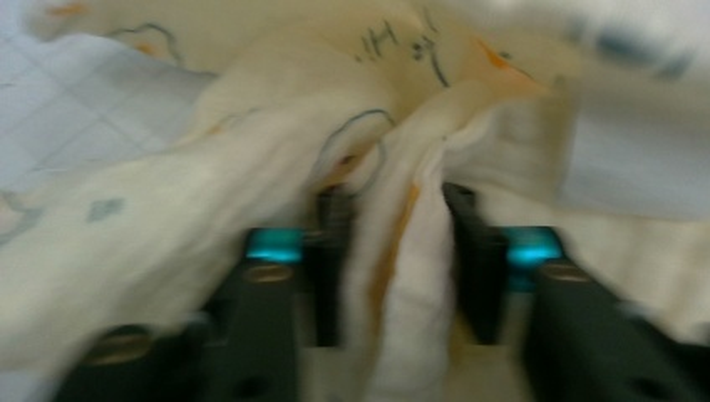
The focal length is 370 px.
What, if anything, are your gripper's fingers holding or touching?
A bunched-up fold of cream fabric is between my gripper's fingers, and they seem to be touching it.
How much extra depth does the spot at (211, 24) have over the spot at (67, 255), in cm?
4.3
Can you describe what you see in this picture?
A blurry close-up shows crumpled cream fabric with orange and dark printed designs, with two dark gripper fingers with teal patches on either side of a fold.
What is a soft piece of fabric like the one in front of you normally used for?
Soft fabric like this is normally used for wrapping, covering or wiping things.
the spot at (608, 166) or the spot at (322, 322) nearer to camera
spot at (322, 322)
